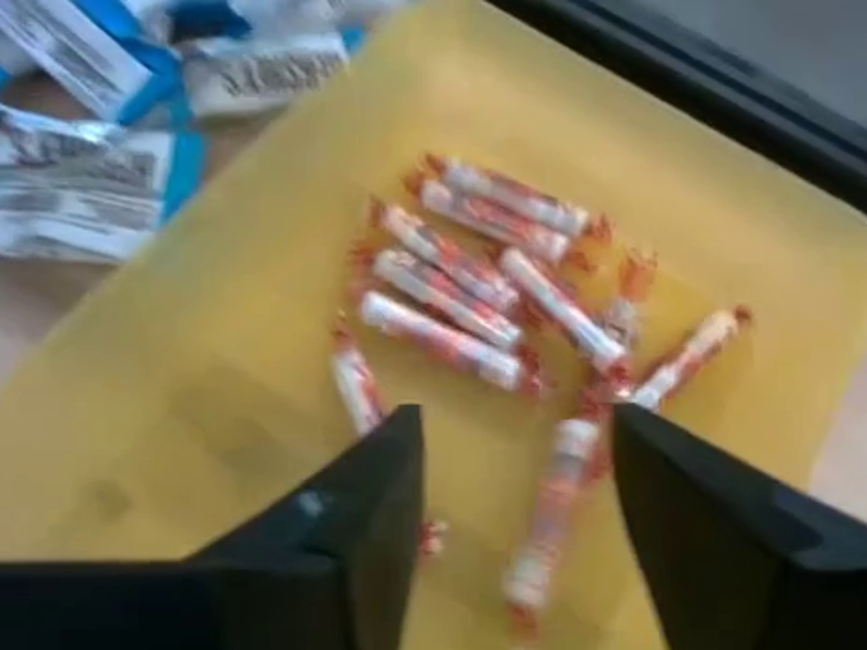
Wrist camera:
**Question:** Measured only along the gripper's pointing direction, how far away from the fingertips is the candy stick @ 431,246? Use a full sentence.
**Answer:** Along the tool axis, the candy stick @ 431,246 sits beyond the tool tip by 14.3 cm.

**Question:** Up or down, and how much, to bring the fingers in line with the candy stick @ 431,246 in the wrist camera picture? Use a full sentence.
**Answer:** Relative to where the jaws point in the wrist view, the candy stick @ 431,246 is 0.3 cm up.

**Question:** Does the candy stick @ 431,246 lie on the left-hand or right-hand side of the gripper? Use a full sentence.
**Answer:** Relative to the gripper, the candy stick @ 431,246 is on the left.

